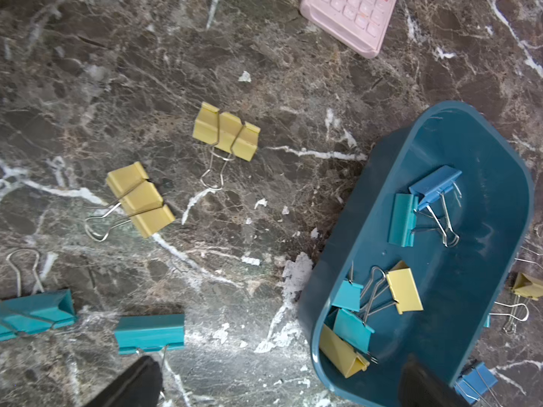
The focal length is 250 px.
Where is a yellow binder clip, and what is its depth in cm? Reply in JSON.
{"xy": [139, 199], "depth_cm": 19.1}
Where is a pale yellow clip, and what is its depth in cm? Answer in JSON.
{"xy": [529, 287], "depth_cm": 33.4}
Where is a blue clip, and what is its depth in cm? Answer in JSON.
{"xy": [151, 333], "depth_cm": 20.3}
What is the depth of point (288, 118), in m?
0.231
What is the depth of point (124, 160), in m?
0.199
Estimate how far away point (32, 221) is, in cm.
18.7
